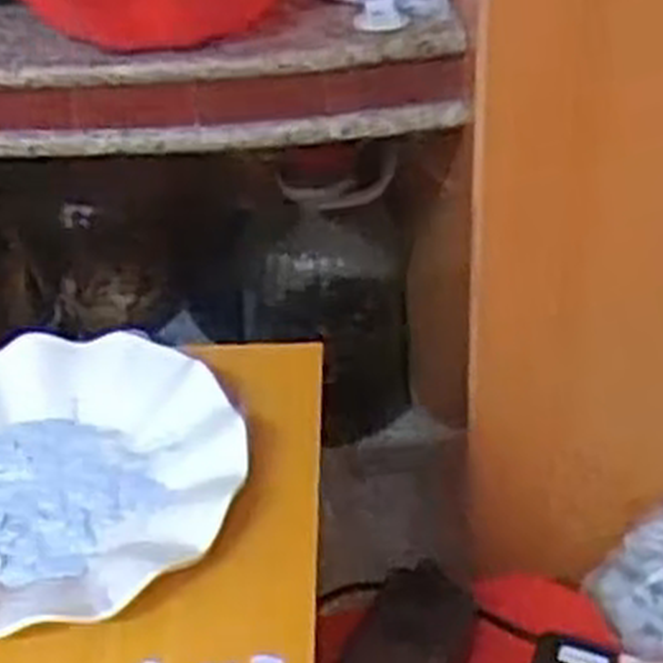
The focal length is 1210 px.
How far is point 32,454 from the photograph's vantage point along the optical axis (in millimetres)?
568

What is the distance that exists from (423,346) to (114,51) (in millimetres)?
543

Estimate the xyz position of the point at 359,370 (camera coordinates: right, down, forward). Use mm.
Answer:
(25, 38, 1178)

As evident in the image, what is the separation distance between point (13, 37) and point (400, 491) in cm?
61.8

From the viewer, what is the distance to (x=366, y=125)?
2.455 ft

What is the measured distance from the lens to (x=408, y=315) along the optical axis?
1.157 meters

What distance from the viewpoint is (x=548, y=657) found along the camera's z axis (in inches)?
27.34

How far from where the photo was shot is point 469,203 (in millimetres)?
1055

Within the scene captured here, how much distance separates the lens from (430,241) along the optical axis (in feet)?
3.592

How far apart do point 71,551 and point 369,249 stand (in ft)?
2.072

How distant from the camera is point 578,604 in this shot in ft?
2.626

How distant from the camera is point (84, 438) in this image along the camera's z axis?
57.6cm

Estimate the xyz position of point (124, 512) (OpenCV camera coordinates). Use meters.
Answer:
(-0.092, 0.080, 0.531)

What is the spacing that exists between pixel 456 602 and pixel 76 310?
0.739m

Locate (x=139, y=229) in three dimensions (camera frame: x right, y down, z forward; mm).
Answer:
(-213, -113, 1318)

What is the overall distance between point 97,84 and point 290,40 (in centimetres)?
12.0

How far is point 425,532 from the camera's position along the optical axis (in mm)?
1221

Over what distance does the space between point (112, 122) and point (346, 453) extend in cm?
56.5
